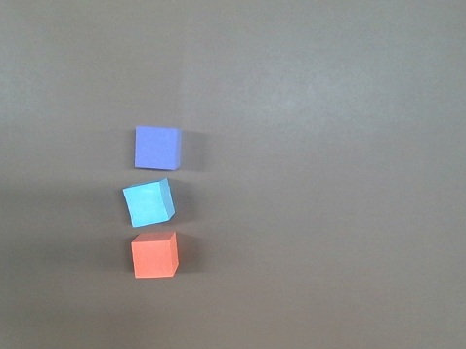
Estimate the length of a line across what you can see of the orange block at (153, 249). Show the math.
Actual span ≈ 7.3 cm
Edge pixels: (153, 232), (155, 276)
Apparent span = √((155 - 153)² + (276 - 232)²) = 44 px
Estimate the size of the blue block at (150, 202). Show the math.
Actual span ≈ 6.7 cm
Edge pixels: (128, 207), (171, 198)
Apparent span = √((171 - 128)² + (207 - 198)²) = 44 px
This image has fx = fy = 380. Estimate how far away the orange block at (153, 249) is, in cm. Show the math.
Distance from the camera = focal length × actual span / apparent span = 380 × 7.3 / 44 = 63.0 cm
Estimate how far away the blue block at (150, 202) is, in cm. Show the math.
Distance from the camera = focal length × actual span / apparent span = 380 × 6.7 / 44 = 57.9 cm
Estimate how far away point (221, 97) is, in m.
0.589
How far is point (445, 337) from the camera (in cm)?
67.2
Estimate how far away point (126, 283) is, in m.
0.677
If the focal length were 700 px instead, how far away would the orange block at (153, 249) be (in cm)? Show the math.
Distance from the camera = focal length × actual span / apparent span = 700 × 7.3 / 44 = 116.1 cm
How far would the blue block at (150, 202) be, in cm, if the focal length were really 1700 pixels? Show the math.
Distance from the camera = focal length × actual span / apparent span = 1700 × 6.7 / 44 = 258.9 cm
